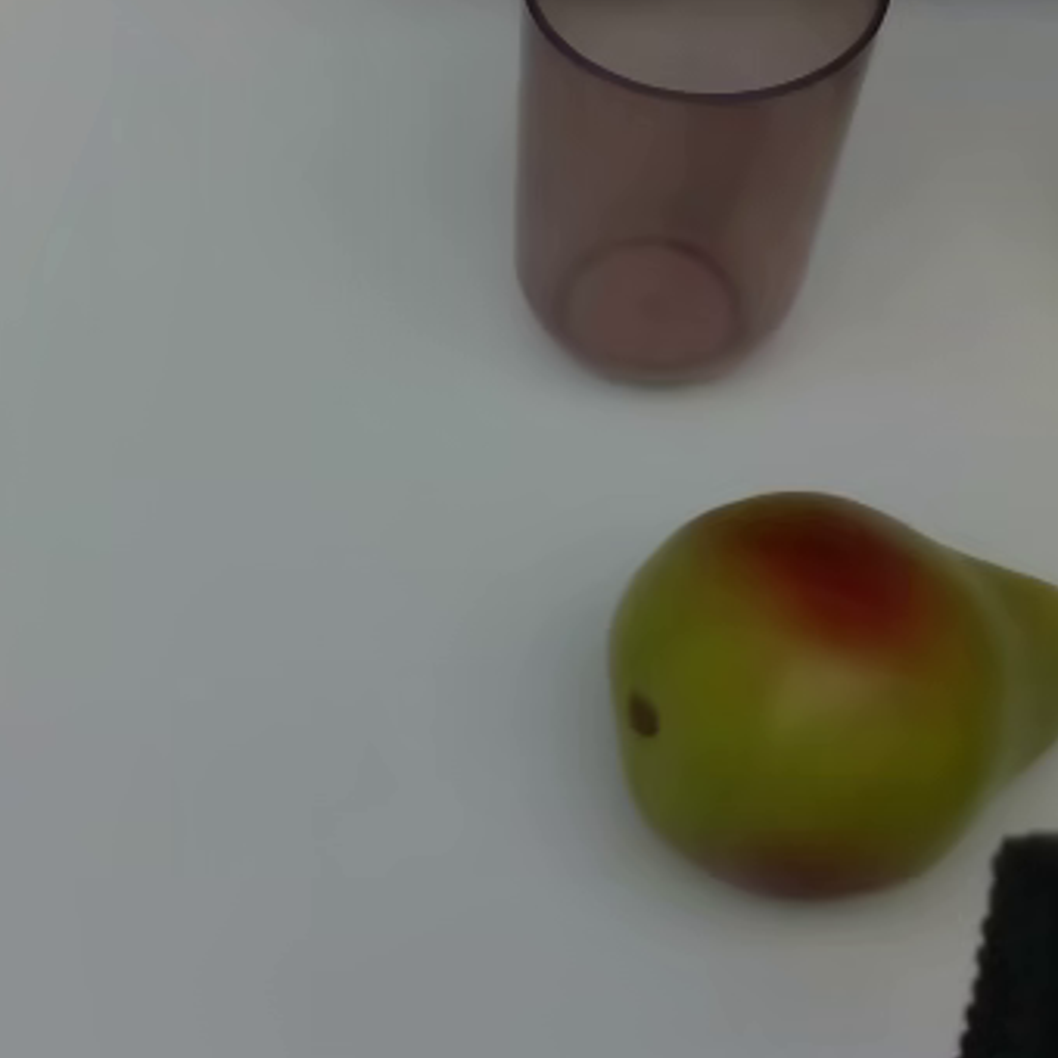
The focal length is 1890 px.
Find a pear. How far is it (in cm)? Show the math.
Position in the image: (832, 679)
Edges: (613, 623), (1011, 777)
Apparent span = sqrt((1011 - 613)**2 + (777 - 623)**2) = 427 px
Real span ~ 6.3 cm
Distance from the camera = focal length * real span / apparent span = 1890 * 6.3 / 427 = 27.9 cm
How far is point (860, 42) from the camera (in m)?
0.300
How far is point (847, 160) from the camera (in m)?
0.402
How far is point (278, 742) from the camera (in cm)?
33.3
